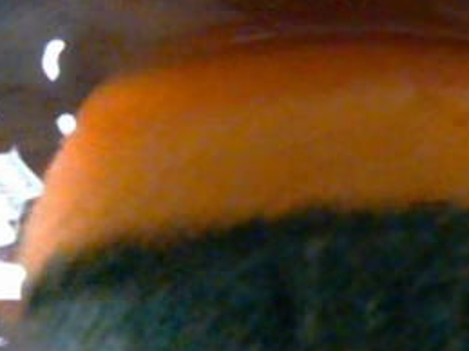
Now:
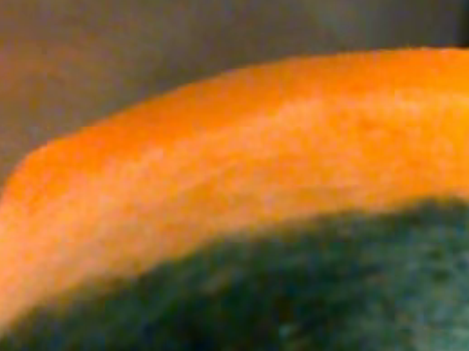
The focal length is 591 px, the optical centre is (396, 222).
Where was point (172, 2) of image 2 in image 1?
out of view
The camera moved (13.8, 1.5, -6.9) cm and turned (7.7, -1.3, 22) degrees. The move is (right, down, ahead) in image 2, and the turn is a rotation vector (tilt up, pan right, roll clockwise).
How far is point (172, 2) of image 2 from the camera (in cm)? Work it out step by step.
Same point in image 1: out of view, so can't triangulate
Depth ≈ 14.4 cm
